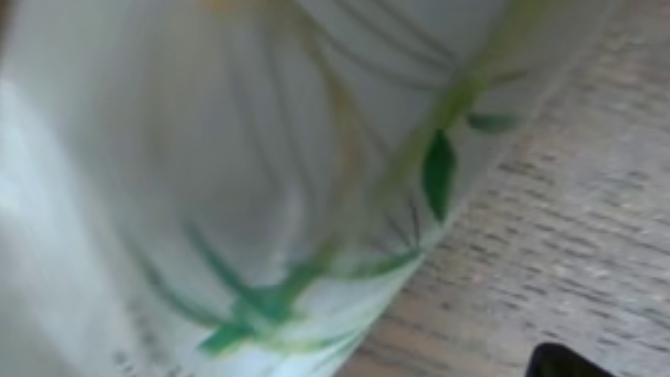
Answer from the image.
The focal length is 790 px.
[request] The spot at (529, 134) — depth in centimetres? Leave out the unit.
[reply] 11.2
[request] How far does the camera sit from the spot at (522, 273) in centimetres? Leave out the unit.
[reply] 12.7
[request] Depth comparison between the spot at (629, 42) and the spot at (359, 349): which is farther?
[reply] spot at (359, 349)
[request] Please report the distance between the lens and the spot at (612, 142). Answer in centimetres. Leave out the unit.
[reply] 11.1
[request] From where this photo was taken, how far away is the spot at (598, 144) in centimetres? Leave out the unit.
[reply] 11.1
